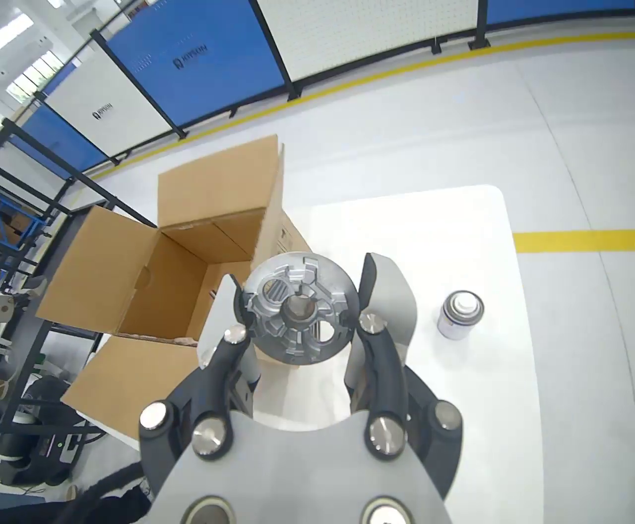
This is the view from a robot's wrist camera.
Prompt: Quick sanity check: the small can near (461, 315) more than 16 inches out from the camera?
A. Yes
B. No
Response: B. No

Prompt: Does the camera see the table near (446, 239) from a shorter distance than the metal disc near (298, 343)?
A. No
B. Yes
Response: A. No

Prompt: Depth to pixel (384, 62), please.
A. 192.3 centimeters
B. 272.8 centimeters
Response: A. 192.3 centimeters

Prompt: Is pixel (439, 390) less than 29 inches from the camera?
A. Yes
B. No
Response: A. Yes

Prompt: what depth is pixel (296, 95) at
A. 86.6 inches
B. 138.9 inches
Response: A. 86.6 inches

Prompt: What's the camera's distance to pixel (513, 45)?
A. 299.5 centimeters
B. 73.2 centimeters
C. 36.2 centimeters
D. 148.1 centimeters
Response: D. 148.1 centimeters

